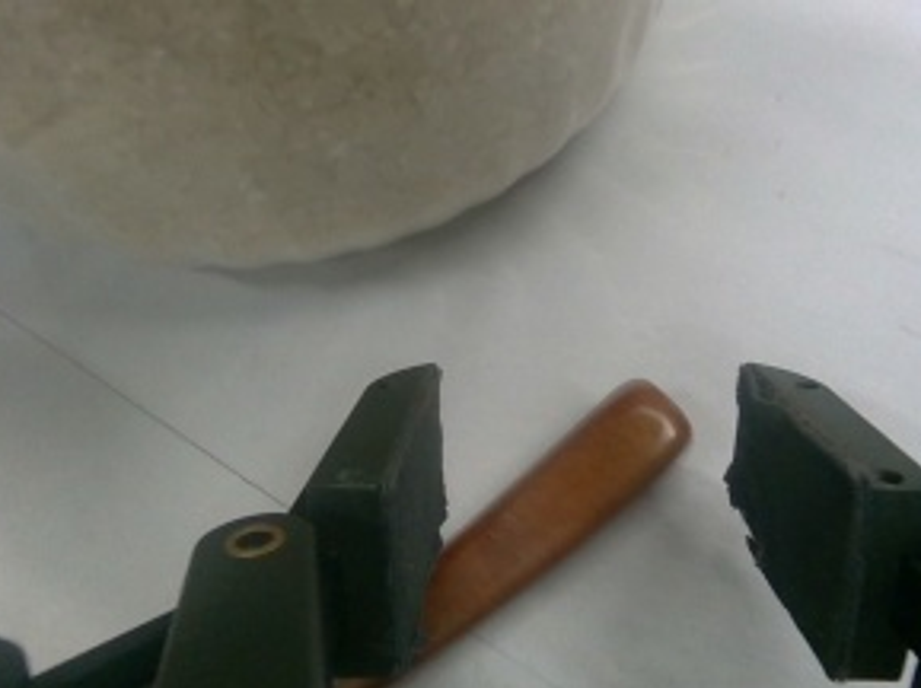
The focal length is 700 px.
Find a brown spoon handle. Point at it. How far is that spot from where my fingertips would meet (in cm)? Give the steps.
Where the fingertips would meet: pixel (582, 421), depth ≈ 11.2 cm
Brown spoon handle: pixel (629, 437), depth ≈ 12.5 cm
Forward = object depth - fingertip depth = 12.5 - 11.2 = 1.3 cm
Right of the fingertips ≈ 0.9 cm
Down from the fingertips ≈ 0.4 cm
Distance = sqrt(forward^2 + right^2 + down^2) = sqrt(1.3^2 + 0.9^2 + 0.4^2) = 1.6 cm
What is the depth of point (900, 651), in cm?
7.3
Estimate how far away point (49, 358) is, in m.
0.14
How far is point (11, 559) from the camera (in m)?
0.12
